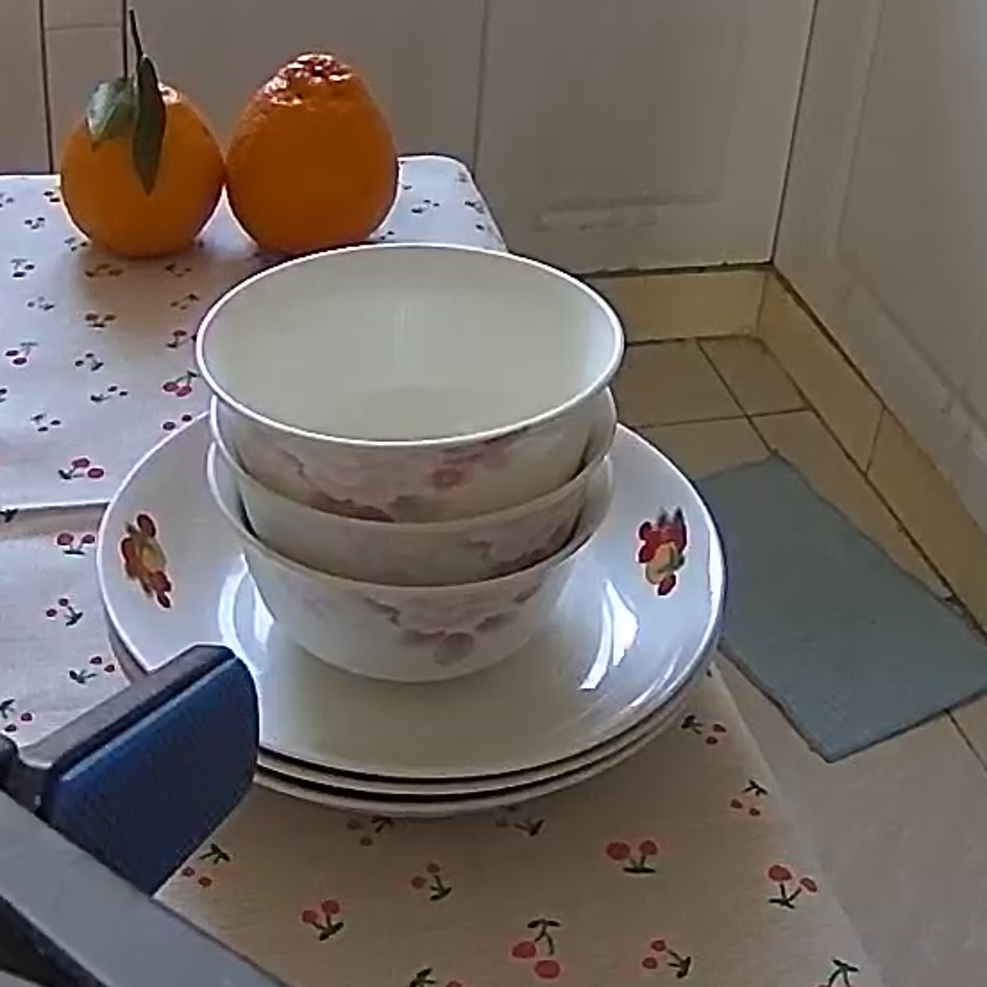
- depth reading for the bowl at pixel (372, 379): 361 mm
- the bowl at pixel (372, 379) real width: 105 mm
